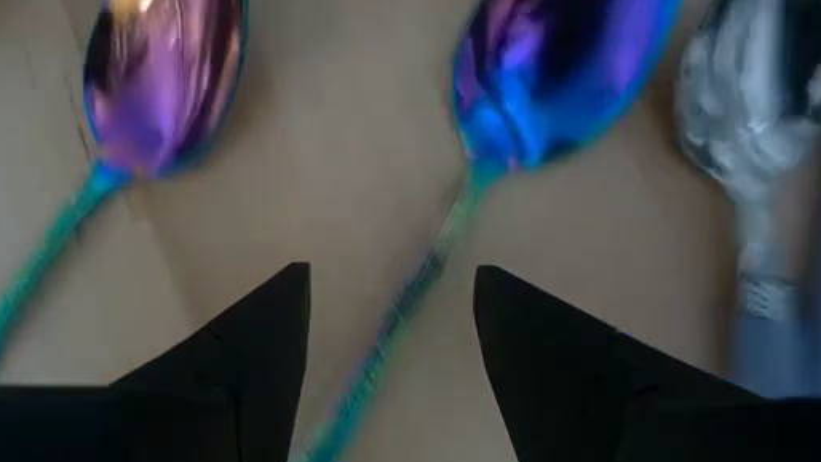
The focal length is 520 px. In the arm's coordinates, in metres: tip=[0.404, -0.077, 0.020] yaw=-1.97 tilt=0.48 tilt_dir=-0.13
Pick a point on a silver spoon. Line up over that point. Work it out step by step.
Silver spoon: at (757, 71)
Spot straight below the gripper: (406, 289)
Offset right in the picture: about 0.078 m
Offset up in the picture: about 0.049 m
Picture right, in the arm's axes = (cos(yaw), sin(yaw)) = (cos(-1.97), sin(-1.97)) = (-0.389, -0.921)
Picture up, in the arm's axes = (-sin(yaw), cos(yaw)) = (0.921, -0.389)
Move = offset right * picture right + offset up * picture up = 0.078 * (-0.389, -0.921) + 0.049 * (0.921, -0.389) = (0.015, -0.091) m
Target = tip + move = (0.404, -0.077) + (0.015, -0.091) = (0.419, -0.168) m
Distance to move = sqrt(0.015^2 + (-0.091)^2) = 0.092 m
Lined up to begin with (within 0.02 m)? 0.092 >= 0.02, so no
